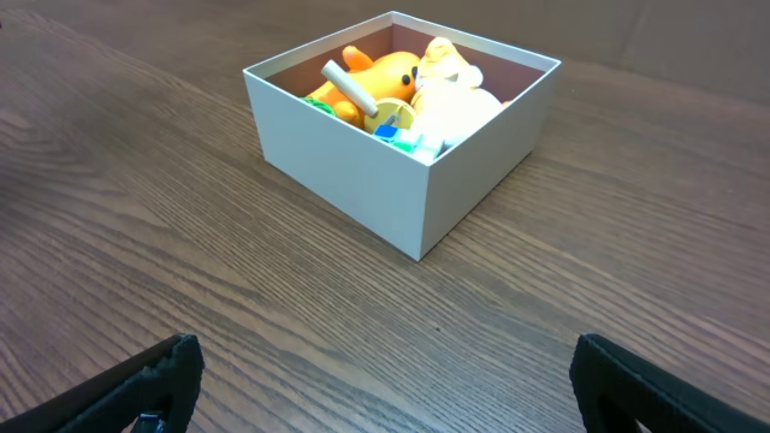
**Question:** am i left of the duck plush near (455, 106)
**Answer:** Yes

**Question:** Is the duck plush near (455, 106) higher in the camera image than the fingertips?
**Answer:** Yes

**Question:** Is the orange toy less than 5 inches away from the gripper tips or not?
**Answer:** No

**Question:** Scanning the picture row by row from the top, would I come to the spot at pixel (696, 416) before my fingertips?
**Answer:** No

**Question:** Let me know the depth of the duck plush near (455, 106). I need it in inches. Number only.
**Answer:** 12.9

